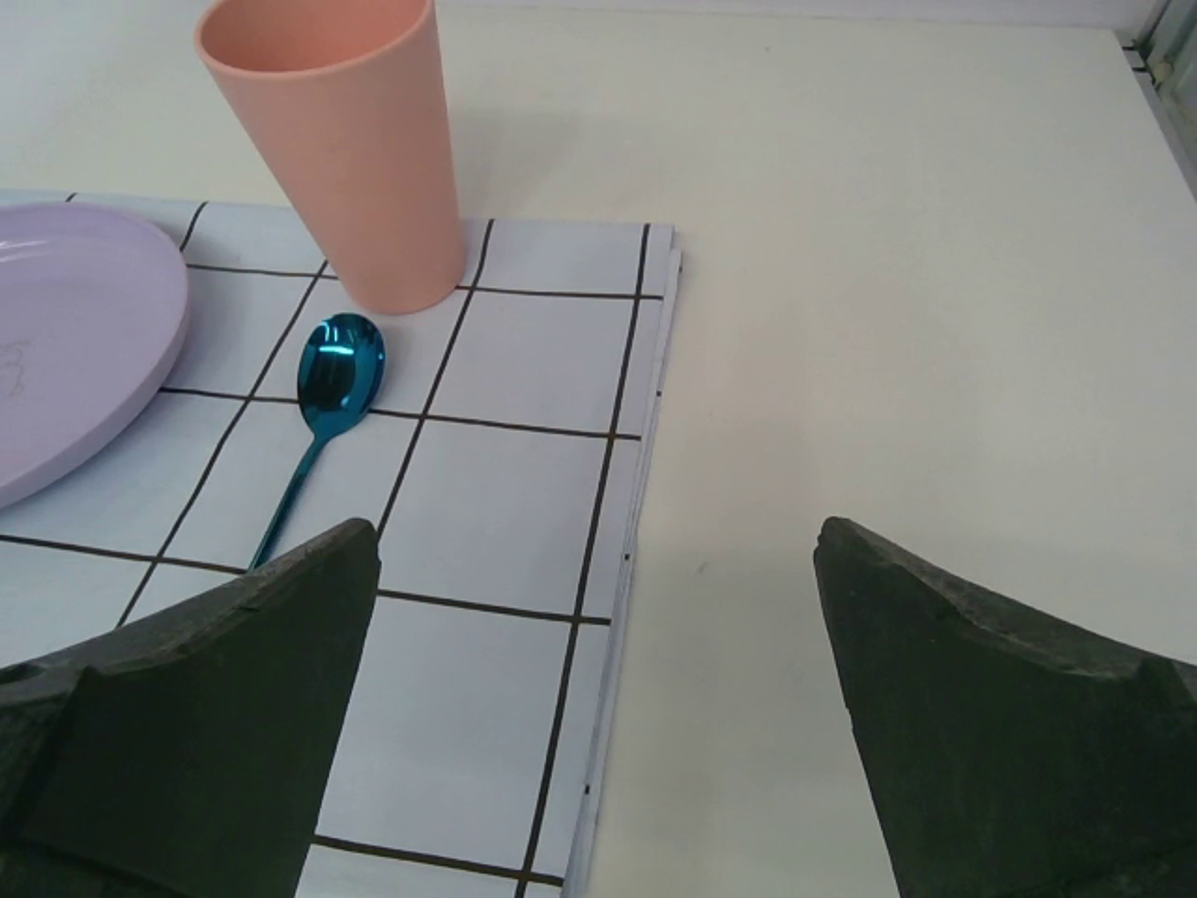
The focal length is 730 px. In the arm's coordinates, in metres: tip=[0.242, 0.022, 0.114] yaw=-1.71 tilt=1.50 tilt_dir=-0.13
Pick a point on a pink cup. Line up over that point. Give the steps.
Pink cup: at (333, 85)
Spot straight below the gripper: (620, 698)
Error right in the picture ≈ -0.090 m
Error up in the picture ≈ 0.173 m
Picture right, in the arm's axes = (cos(yaw), sin(yaw)) = (cos(-1.71), sin(-1.71)) = (-0.139, -0.990)
Picture up, in the arm's axes = (-sin(yaw), cos(yaw)) = (0.990, -0.139)
Move = error right × picture right + error up × picture up = -0.090 × (-0.139, -0.990) + 0.173 × (0.990, -0.139) = (0.184, 0.065) m
New position = tip + move = (0.242, 0.022) + (0.184, 0.065) = (0.426, 0.087) m
Distance to move = √(0.184² + 0.065²) = 0.195 m
Lined up before moving (within 0.02 m)? 0.195 ≥ 0.02, so no
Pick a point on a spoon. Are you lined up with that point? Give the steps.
Spoon: at (343, 363)
Spot straight below the gripper: (620, 698)
Error right in the picture ≈ -0.112 m
Error up in the picture ≈ 0.133 m
Picture right, in the arm's axes = (cos(yaw), sin(yaw)) = (cos(-1.71), sin(-1.71)) = (-0.139, -0.990)
Picture up, in the arm's axes = (-sin(yaw), cos(yaw)) = (0.990, -0.139)
Move = error right × picture right + error up × picture up = -0.112 × (-0.139, -0.990) + 0.133 × (0.990, -0.139) = (0.147, 0.092) m
New position = tip + move = (0.242, 0.022) + (0.147, 0.092) = (0.389, 0.114) m
Distance to move = √(0.147² + 0.092²) = 0.173 m
Lined up (within 0.02 m)? 0.173 ≥ 0.02, so no
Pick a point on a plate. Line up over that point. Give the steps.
Plate: at (94, 281)
Spot straight below the gripper: (620, 698)
Error right in the picture ≈ -0.266 m
Error up in the picture ≈ 0.212 m
Picture right, in the arm's axes = (cos(yaw), sin(yaw)) = (cos(-1.71), sin(-1.71)) = (-0.139, -0.990)
Picture up, in the arm's axes = (-sin(yaw), cos(yaw)) = (0.990, -0.139)
Move = error right × picture right + error up × picture up = -0.266 × (-0.139, -0.990) + 0.212 × (0.990, -0.139) = (0.247, 0.234) m
New position = tip + move = (0.242, 0.022) + (0.247, 0.234) = (0.489, 0.256) m
Distance to move = √(0.247² + 0.234²) = 0.340 m
Lined up before moving (within 0.02 m)? 0.340 ≥ 0.02, so no
